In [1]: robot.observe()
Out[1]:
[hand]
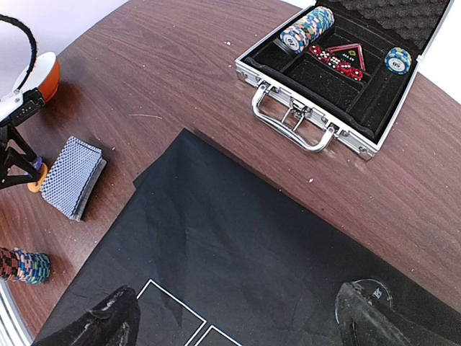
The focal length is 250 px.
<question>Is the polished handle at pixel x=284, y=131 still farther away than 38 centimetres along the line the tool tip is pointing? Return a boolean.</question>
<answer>false</answer>
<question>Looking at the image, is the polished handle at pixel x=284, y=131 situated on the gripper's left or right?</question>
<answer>right</answer>
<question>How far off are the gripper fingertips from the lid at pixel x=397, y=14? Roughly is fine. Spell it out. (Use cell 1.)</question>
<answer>forty centimetres</answer>
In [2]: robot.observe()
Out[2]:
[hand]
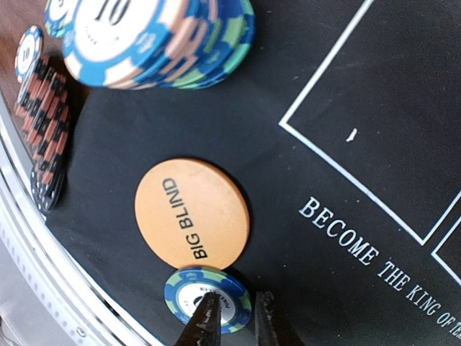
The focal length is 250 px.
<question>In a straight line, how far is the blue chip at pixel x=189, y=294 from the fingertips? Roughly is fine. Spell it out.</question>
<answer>two centimetres</answer>
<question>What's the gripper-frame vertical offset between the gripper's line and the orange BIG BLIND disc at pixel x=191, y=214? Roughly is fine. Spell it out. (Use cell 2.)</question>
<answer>four centimetres up</answer>
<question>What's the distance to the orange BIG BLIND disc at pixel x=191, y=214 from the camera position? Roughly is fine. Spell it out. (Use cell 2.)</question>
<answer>nine centimetres</answer>
